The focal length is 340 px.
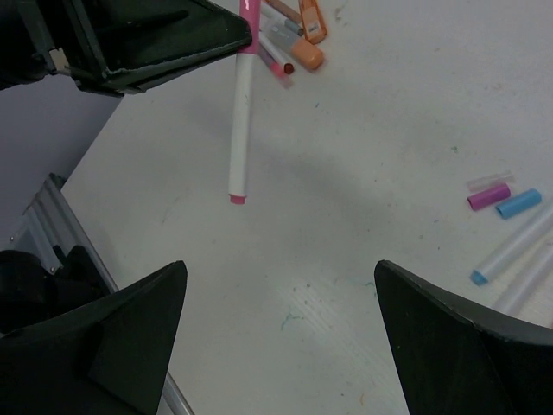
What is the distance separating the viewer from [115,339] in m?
0.086

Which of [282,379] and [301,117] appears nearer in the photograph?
[282,379]

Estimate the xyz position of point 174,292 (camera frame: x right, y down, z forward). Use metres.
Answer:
(-0.042, 0.031, 0.132)

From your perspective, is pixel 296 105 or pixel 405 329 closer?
pixel 405 329

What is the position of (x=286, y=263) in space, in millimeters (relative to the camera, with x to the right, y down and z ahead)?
(3, 53, 357)

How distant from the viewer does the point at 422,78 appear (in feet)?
1.119

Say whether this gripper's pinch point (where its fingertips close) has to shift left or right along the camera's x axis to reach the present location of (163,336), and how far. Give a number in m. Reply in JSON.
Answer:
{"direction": "left", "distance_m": 0.041}

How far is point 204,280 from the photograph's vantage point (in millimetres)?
400

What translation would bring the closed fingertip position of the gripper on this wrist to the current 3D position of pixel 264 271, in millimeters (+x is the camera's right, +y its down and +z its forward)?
(-19, 45, 217)

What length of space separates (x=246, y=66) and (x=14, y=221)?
0.658 metres

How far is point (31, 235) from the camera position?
0.598 metres

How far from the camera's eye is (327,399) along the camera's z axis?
0.988ft

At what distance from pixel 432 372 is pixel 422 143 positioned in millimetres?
271

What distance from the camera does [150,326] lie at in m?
0.108

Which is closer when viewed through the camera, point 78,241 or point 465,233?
point 465,233

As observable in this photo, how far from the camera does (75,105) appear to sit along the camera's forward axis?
1.929 feet

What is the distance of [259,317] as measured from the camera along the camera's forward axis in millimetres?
354

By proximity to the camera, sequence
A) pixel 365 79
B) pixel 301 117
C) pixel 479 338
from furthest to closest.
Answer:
pixel 301 117 → pixel 365 79 → pixel 479 338

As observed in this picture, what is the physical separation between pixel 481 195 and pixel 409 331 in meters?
0.216

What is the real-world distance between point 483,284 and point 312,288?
0.486 ft

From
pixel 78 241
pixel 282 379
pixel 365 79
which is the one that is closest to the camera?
pixel 282 379

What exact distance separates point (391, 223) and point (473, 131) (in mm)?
110

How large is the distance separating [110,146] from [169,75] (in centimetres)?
43.0

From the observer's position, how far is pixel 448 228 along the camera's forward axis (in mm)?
293

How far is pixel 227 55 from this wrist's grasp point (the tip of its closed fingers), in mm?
126

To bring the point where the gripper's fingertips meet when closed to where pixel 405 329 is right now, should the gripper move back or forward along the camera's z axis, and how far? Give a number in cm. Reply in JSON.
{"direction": "back", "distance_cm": 3.6}

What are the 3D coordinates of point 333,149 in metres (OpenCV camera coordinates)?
(0.054, -0.069, 0.368)
